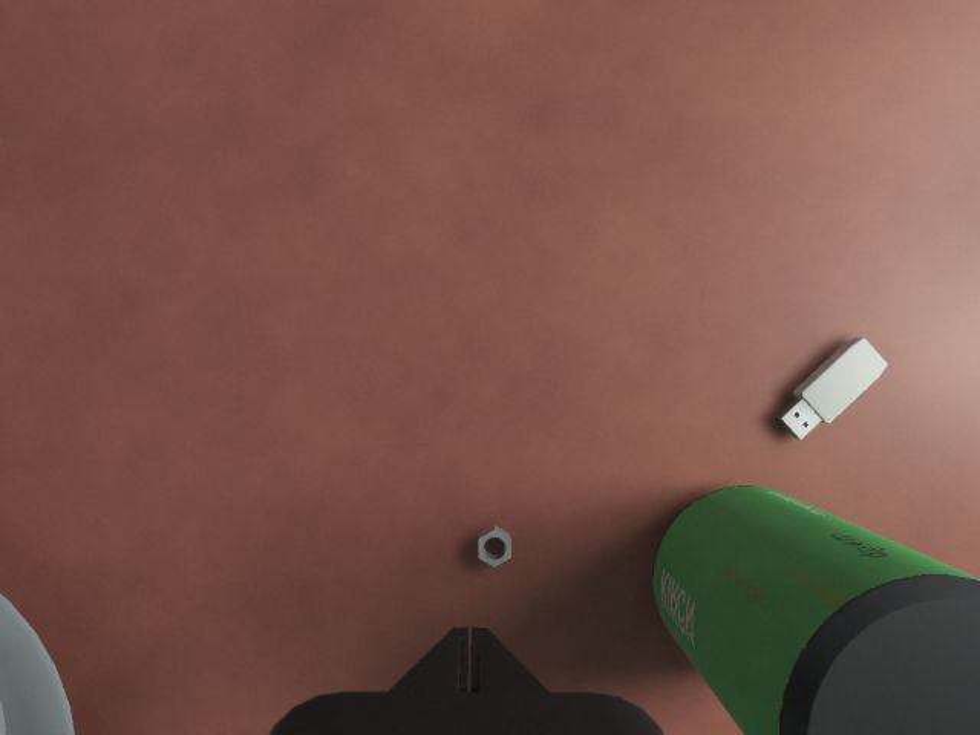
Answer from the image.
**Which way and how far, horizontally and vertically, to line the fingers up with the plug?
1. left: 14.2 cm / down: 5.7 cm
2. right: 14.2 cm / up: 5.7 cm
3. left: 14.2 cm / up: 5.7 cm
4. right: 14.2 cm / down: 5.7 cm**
2

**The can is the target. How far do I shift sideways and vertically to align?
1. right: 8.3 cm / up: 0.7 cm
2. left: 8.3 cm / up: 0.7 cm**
1

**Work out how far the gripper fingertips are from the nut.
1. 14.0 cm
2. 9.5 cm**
2

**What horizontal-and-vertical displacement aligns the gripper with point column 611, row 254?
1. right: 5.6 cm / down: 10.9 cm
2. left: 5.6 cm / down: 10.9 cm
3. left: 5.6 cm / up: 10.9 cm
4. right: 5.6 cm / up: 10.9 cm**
4

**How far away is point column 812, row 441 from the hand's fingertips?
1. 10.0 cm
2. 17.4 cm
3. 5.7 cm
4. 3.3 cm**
2

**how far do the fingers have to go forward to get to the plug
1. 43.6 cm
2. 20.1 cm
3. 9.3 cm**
3

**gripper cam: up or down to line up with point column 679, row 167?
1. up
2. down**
1

